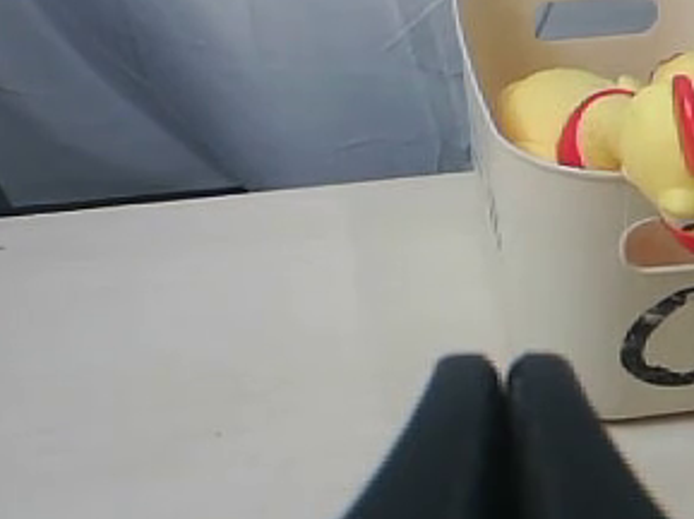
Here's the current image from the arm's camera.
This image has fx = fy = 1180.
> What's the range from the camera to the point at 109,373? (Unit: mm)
Approx. 623 mm
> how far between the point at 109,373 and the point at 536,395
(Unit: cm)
Approx. 53.6 cm
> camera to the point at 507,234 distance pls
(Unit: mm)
Approx. 531 mm
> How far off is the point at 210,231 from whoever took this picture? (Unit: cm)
Approx. 72.2 cm
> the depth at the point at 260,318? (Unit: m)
Approx. 0.648 m
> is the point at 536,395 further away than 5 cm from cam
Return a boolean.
True
